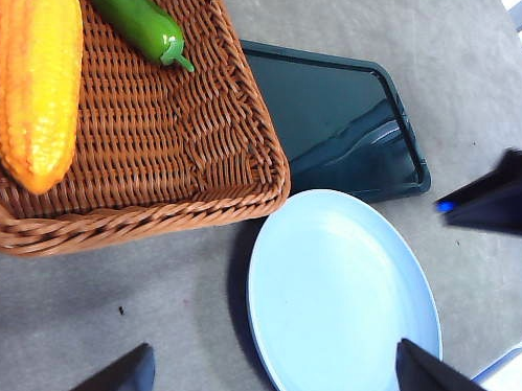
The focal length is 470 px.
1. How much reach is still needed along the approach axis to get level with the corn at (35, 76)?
150 mm
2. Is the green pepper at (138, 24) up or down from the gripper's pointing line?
Up
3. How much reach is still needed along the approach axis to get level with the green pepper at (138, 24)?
245 mm
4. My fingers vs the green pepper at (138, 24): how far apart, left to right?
Left: 93 mm
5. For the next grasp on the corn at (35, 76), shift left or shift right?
Left
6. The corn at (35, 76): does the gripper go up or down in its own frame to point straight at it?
Up
